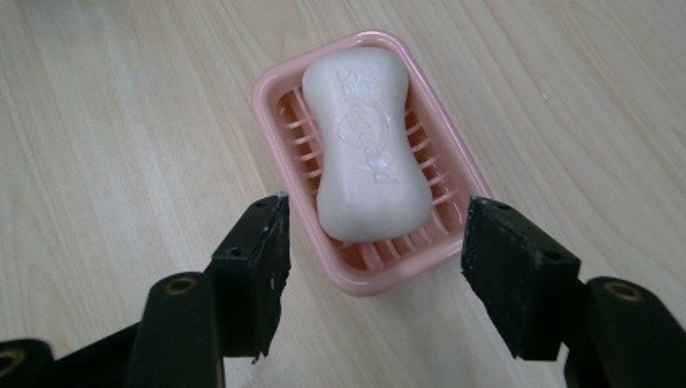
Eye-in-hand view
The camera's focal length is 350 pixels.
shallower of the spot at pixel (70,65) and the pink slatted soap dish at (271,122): The pink slatted soap dish at (271,122)
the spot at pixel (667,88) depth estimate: 8.3 inches
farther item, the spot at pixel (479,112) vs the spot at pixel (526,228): The spot at pixel (479,112)
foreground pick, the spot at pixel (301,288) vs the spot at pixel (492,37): The spot at pixel (301,288)
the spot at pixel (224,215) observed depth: 7.6 inches
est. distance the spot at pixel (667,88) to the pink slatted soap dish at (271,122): 9.2 inches
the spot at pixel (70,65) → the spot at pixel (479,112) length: 9.9 inches
